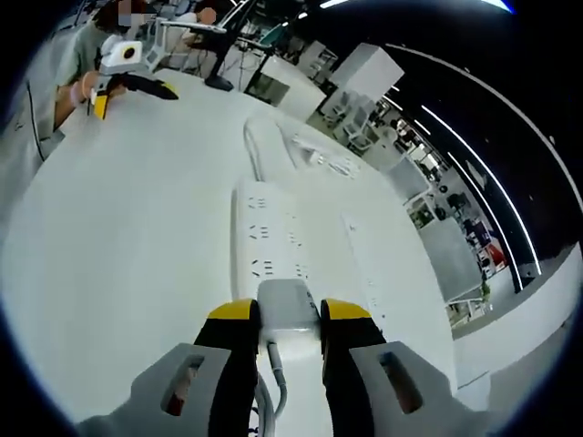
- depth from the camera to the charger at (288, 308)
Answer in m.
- Depth: 0.101 meters.
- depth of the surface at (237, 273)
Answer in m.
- Depth: 0.208 meters.
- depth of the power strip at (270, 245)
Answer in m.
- Depth: 0.225 meters.
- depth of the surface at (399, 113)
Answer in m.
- Depth: 4.062 meters.
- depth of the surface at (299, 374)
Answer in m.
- Depth: 0.173 meters.
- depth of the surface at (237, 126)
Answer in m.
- Depth: 0.401 meters.
